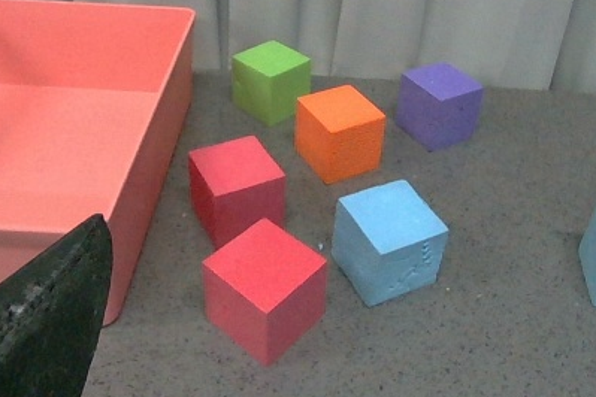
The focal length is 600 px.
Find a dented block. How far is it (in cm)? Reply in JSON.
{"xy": [266, 281], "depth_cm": 37.5}
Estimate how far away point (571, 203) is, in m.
0.550
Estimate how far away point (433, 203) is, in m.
0.540
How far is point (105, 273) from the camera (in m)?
0.098
